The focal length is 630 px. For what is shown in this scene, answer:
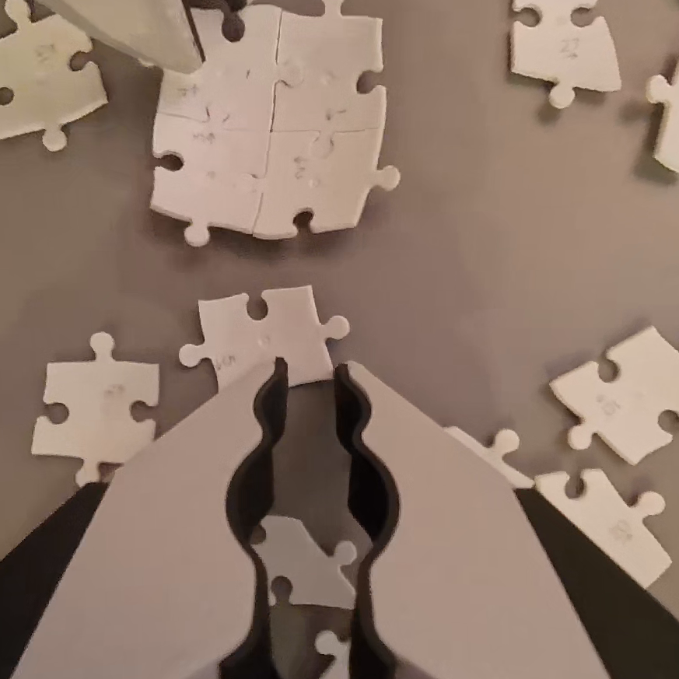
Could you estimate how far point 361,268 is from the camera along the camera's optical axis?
0.161 metres

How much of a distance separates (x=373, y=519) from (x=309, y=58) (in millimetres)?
117

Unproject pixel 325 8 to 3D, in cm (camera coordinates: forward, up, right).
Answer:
(16.8, 7.9, -0.4)

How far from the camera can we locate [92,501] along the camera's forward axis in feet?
0.285

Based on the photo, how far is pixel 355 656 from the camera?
8.2cm

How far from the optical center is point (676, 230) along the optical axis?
0.162 meters

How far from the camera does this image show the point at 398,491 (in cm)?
9.2

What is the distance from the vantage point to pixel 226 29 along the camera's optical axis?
0.546 ft

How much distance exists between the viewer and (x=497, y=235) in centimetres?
16.2

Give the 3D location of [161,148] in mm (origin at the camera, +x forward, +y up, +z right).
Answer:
(161, 45, -45)

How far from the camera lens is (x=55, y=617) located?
0.068 m

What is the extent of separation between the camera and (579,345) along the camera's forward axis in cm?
15.8

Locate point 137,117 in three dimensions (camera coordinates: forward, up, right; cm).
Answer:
(16.7, 5.5, -5.2)
